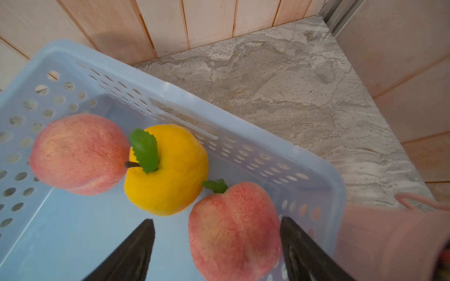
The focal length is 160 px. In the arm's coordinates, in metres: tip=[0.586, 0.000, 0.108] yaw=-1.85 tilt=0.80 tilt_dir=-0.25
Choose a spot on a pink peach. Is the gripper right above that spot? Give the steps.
Pink peach: at (234, 231)
Going straight down, the gripper lands at: (217, 223)
Gap right in the picture ≈ 0.012 m
Gap up in the picture ≈ -0.004 m
Picture right, in the arm's axes = (cos(yaw), sin(yaw)) = (cos(-1.85), sin(-1.85)) = (-0.276, -0.961)
Picture up, in the arm's axes = (-sin(yaw), cos(yaw)) = (0.961, -0.276)
Move = gap right * picture right + gap up * picture up = 0.012 * (-0.276, -0.961) + (-0.004) * (0.961, -0.276) = (-0.007, -0.010) m
Target = tip + move = (0.586, 0.000) + (-0.007, -0.010) = (0.579, -0.010) m
Length of the move = sqrt((-0.007)^2 + (-0.010)^2) = 0.012 m
Lined up (within 0.02 m)? 0.012 < 0.02, so yes
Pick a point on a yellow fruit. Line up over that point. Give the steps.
Yellow fruit: at (170, 175)
Going straight down, the gripper lands at: (217, 223)
Gap right in the picture ≈ -0.035 m
Gap up in the picture ≈ 0.032 m
Picture right, in the arm's axes = (cos(yaw), sin(yaw)) = (cos(-1.85), sin(-1.85)) = (-0.276, -0.961)
Picture up, in the arm's axes = (-sin(yaw), cos(yaw)) = (0.961, -0.276)
Move = gap right * picture right + gap up * picture up = -0.035 * (-0.276, -0.961) + 0.032 * (0.961, -0.276) = (0.040, 0.025) m
Target = tip + move = (0.586, 0.000) + (0.040, 0.025) = (0.626, 0.025) m
Length of the move = sqrt(0.040^2 + 0.025^2) = 0.047 m
Already lined up (within 0.02 m)? 0.047 >= 0.02, so no
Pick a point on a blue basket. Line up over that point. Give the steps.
Blue basket: at (255, 156)
Going straight down, the gripper lands at: (217, 223)
Gap right in the picture ≈ 0.032 m
Gap up in the picture ≈ 0.048 m
Picture right, in the arm's axes = (cos(yaw), sin(yaw)) = (cos(-1.85), sin(-1.85)) = (-0.276, -0.961)
Picture up, in the arm's axes = (-sin(yaw), cos(yaw)) = (0.961, -0.276)
Move = gap right * picture right + gap up * picture up = 0.032 * (-0.276, -0.961) + 0.048 * (0.961, -0.276) = (0.037, -0.044) m
Target = tip + move = (0.586, 0.000) + (0.037, -0.044) = (0.623, -0.044) m
Length of the move = sqrt(0.037^2 + (-0.044)^2) = 0.057 m
Already lined up (within 0.02 m)? 0.057 >= 0.02, so no
